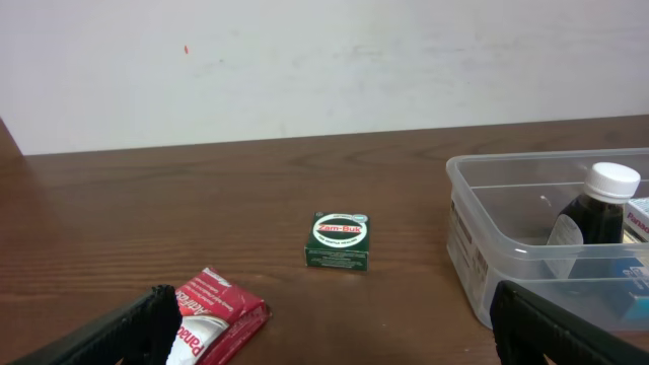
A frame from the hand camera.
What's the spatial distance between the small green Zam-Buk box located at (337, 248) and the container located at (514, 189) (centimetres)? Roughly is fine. 18 centimetres
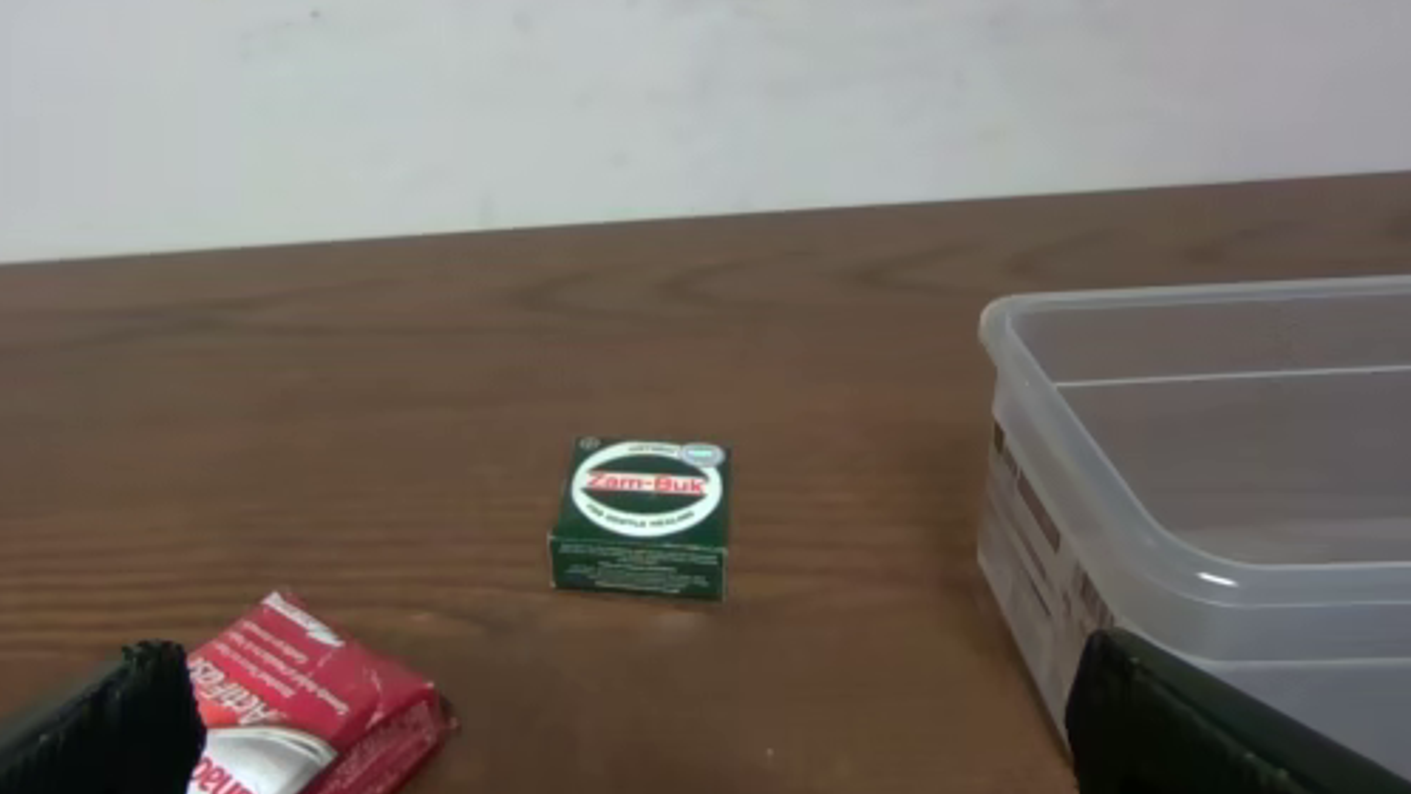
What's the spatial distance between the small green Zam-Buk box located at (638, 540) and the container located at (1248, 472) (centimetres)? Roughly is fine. 23 centimetres
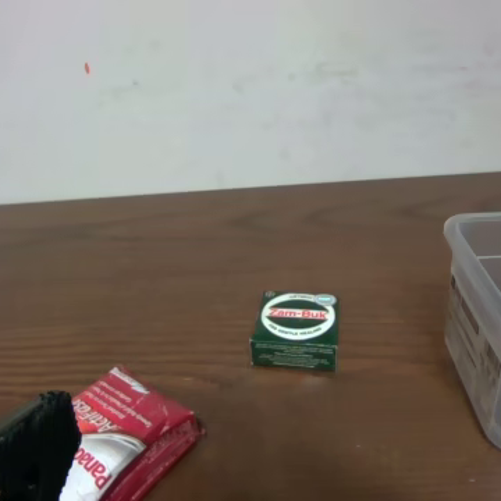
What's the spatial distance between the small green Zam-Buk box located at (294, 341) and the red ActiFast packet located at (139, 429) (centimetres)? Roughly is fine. 12 centimetres
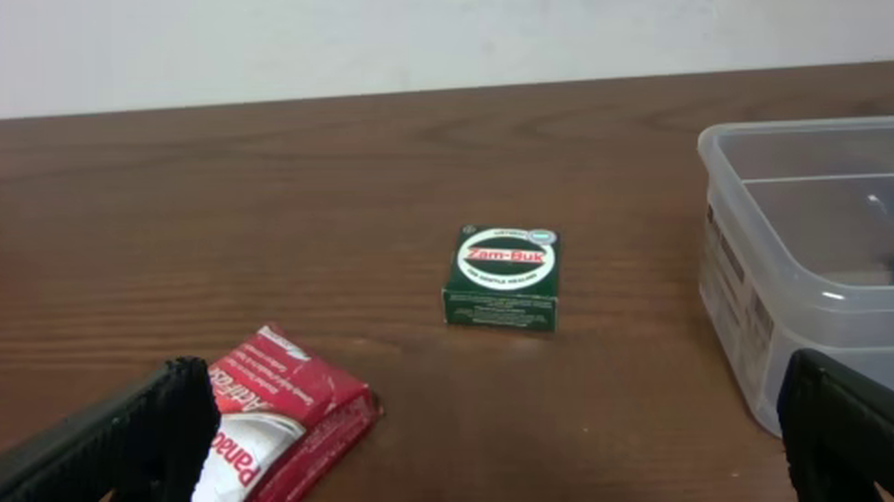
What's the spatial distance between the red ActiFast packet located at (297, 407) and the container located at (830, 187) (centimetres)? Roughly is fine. 29 centimetres
